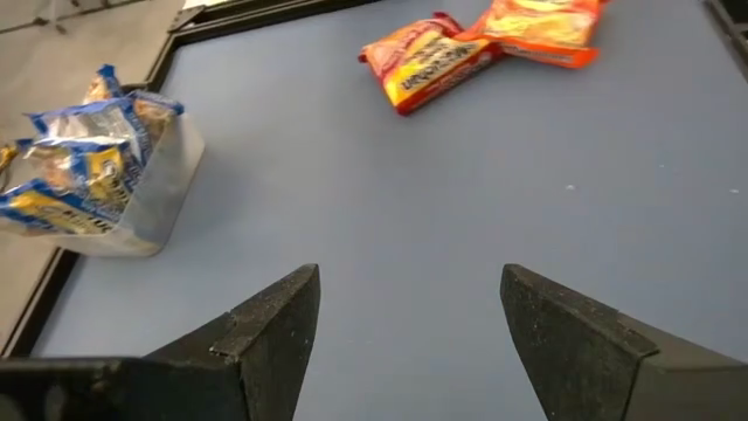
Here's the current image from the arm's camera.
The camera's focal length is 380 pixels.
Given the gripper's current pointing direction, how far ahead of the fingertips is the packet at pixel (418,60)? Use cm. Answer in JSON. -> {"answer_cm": 35.3}
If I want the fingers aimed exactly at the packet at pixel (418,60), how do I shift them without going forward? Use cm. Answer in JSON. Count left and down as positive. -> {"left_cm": -3.4, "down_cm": -7.3}
